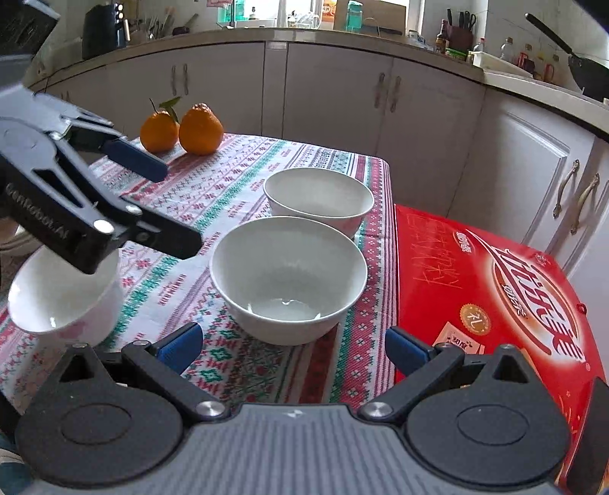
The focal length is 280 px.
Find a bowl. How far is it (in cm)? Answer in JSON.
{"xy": [333, 198], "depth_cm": 31.5}
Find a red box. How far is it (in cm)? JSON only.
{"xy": [474, 289], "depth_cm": 27.5}
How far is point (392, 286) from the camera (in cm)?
26.0
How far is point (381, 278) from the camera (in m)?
0.26
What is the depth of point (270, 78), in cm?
90.6
